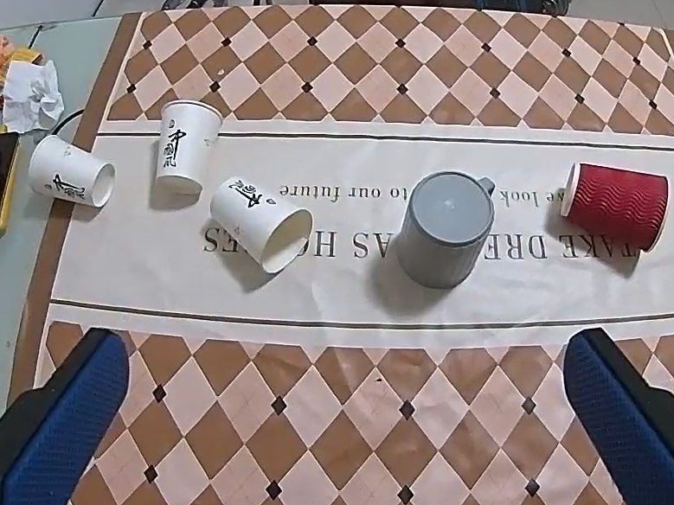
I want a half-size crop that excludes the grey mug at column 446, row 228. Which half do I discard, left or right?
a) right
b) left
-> a)
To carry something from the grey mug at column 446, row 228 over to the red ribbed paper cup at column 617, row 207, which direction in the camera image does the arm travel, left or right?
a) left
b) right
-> b)
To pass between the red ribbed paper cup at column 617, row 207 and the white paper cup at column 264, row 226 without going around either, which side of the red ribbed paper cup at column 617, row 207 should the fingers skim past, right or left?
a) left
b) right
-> a)
